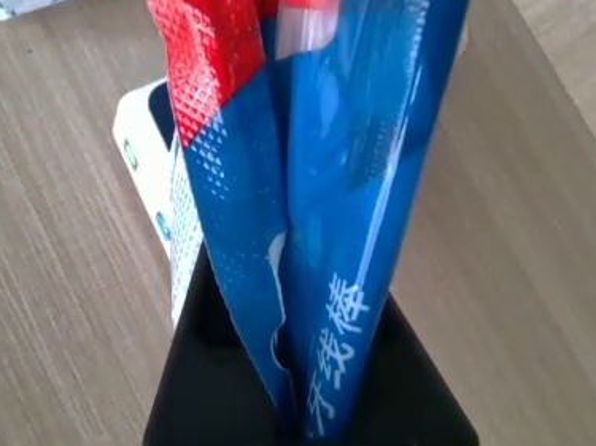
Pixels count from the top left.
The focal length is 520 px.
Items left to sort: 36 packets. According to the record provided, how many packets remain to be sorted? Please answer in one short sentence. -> There are 36 packets left to sort.
Camera-to-spot at pixel (153, 161) range (centimetres)? Reply in plain English. -> It's about 27.0 centimetres away.
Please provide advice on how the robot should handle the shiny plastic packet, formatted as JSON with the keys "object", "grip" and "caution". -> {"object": "shiny plastic packet", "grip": "gentle but secure", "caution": "avoid tearing or crushing the thin, flexible packaging"}
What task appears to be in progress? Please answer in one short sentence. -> The gripper appears to be picking up or moving a blue and red plastic packet.
How far into the scene is the point at (264, 378), counting from the camera (centimetres)? Reply in plain English. -> I'd estimate 7.3 centimetres.
I'd like to know the distance between the point at (15, 69) and the spot at pixel (153, 161). In centimetres, please. Reply in plain English. -> I get 11.9 centimetres.
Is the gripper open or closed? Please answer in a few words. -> Closed on an object.
